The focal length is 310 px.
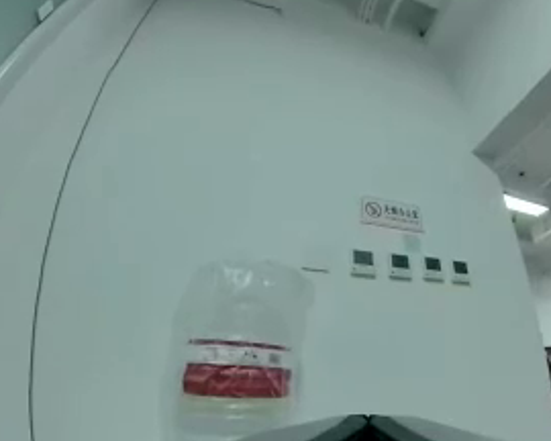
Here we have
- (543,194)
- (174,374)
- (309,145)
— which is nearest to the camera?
(174,374)

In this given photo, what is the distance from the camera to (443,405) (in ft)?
2.44

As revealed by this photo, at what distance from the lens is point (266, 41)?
1540 millimetres

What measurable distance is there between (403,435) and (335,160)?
3.837 feet

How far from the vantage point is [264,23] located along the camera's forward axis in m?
1.64

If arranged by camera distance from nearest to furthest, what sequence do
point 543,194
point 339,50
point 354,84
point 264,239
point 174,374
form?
1. point 174,374
2. point 264,239
3. point 354,84
4. point 339,50
5. point 543,194

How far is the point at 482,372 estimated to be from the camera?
0.81m

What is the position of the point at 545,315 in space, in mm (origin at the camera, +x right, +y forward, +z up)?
(4543, 3726, -1574)

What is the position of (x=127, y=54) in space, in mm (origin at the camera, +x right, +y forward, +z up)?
(-683, 1333, 730)

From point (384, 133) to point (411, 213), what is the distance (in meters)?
0.43

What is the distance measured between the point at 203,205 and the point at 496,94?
57.98 inches

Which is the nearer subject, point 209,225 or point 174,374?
point 174,374

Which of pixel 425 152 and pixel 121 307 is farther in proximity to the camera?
pixel 425 152

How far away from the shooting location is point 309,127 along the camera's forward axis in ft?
4.11

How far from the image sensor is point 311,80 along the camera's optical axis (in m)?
1.42

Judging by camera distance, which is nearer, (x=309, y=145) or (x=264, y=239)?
(x=264, y=239)

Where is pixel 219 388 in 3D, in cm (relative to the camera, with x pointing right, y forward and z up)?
(-11.4, 51.7, -29.3)

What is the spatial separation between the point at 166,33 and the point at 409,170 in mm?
1319

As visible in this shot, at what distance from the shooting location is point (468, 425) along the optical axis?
2.331 feet

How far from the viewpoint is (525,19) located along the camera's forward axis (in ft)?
3.57

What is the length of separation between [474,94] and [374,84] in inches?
23.66

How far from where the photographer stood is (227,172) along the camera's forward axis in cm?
108.0

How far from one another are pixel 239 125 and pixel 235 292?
2.544 feet
